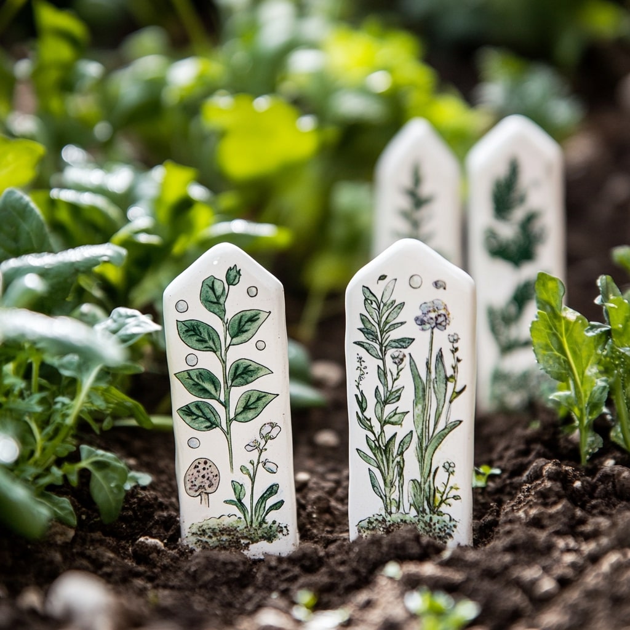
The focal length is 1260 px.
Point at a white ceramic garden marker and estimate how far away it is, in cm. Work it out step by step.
Location: (232, 404)
Opposite edges: (219, 245), (247, 553)
Span in the image = √((247 − 219)² + (553 − 245)²) = 309 px
True span ≈ 9.0 cm
Distance = focal length × true span ÷ span in the image = 1260 × 9.0 ÷ 309 = 36.7 cm
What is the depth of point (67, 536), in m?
0.37
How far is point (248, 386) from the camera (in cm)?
36.6
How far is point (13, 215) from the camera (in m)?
0.38
